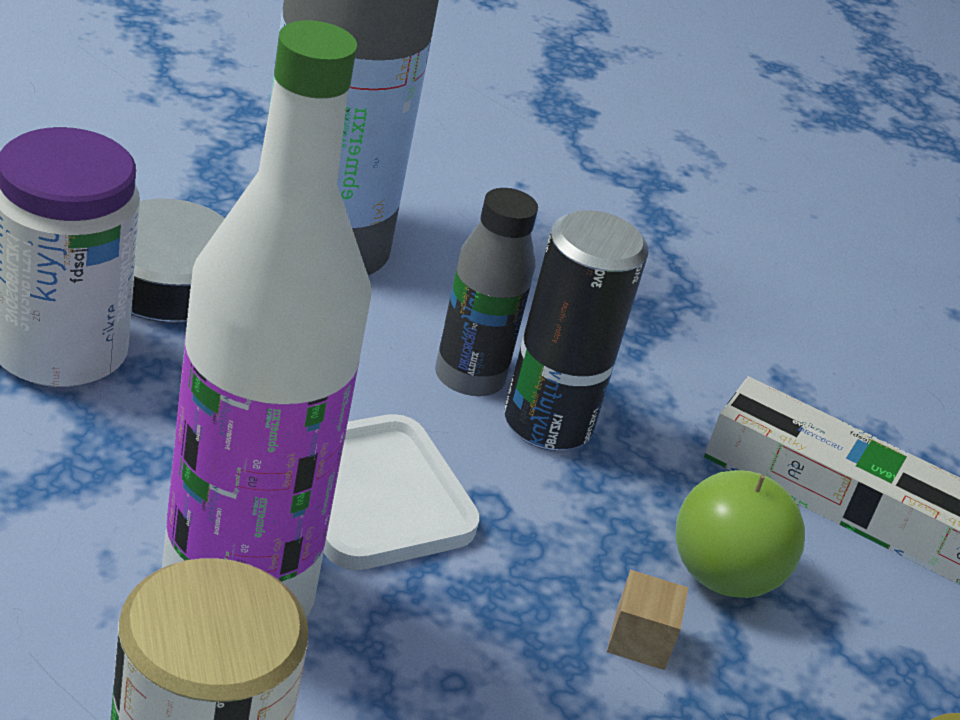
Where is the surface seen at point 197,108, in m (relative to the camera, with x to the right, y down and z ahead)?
(-0.197, -0.175, 1.160)

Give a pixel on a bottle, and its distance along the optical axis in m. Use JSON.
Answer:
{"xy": [489, 295], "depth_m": 0.925}

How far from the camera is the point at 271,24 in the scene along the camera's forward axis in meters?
1.276

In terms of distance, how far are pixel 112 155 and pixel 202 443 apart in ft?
0.702

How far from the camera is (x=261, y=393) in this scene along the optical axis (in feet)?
2.281

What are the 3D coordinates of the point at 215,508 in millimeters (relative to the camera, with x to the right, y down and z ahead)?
(-117, 66, 739)

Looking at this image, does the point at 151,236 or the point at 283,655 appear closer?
the point at 283,655

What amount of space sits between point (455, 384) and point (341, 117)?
33.6 cm

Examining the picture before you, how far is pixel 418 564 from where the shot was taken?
0.853m

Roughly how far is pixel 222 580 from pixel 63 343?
0.261 metres

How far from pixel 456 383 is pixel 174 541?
9.56 inches

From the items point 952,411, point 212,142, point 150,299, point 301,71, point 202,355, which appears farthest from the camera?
point 212,142

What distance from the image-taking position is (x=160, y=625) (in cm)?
64.5

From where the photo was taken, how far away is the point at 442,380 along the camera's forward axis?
97.3 centimetres

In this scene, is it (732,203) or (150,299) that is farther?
(732,203)

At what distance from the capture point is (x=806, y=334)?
3.558 ft

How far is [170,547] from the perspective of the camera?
0.779 meters

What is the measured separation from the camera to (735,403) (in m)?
0.952
